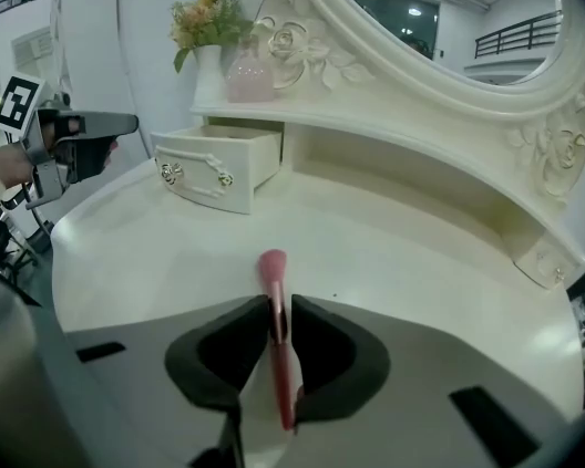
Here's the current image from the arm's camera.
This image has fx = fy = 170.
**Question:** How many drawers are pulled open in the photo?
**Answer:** One drawer is pulled open.

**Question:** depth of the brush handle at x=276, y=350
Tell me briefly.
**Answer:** Roughly 4 in from the viewpoint.

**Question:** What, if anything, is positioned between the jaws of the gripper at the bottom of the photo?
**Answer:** A pink makeup brush.

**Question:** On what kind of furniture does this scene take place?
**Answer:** The scene takes place on a cream-white dressing table with ornate floral carvings.

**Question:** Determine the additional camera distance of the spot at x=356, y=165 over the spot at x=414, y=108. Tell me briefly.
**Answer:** 4 in, approximately.

